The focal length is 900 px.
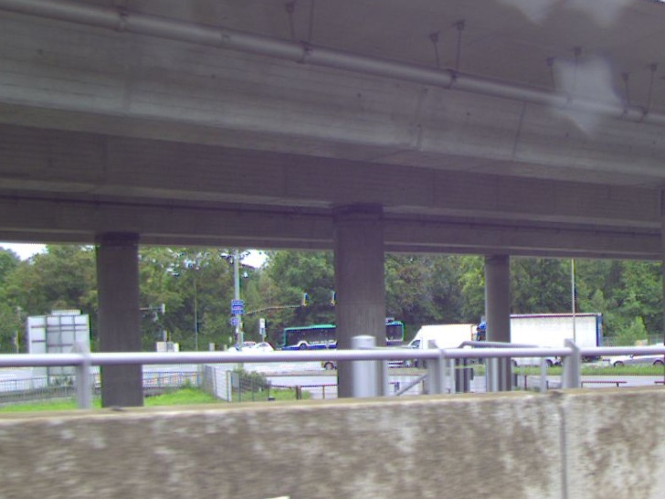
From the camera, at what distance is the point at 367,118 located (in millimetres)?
12202

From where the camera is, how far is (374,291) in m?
21.0

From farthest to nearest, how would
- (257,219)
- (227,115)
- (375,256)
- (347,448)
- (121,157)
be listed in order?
(257,219) > (375,256) > (121,157) > (227,115) > (347,448)

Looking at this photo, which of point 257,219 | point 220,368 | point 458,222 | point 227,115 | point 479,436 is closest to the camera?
point 479,436

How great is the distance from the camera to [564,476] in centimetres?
414

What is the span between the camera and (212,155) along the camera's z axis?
19.0 meters

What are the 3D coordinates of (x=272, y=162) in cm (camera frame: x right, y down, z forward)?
(-126, -177, 1968)

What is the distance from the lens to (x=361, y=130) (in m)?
12.2

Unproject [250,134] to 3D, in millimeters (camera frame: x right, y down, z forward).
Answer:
(-1074, -1456, 12251)

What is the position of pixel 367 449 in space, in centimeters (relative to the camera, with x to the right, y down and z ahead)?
(15, 78, 361)

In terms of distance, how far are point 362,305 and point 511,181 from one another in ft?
18.1

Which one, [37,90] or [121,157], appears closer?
[37,90]

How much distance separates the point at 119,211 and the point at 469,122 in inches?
601

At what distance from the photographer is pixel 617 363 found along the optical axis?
59.1m

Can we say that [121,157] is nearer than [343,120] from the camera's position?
No

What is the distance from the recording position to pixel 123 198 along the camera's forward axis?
24225 millimetres

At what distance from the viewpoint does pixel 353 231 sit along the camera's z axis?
68.5ft

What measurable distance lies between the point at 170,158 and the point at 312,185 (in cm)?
331

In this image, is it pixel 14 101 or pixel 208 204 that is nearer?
pixel 14 101

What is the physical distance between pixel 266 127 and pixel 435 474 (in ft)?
27.6

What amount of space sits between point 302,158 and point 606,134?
755 cm

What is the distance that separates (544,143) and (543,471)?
34.1 feet

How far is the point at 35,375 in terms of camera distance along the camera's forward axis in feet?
190
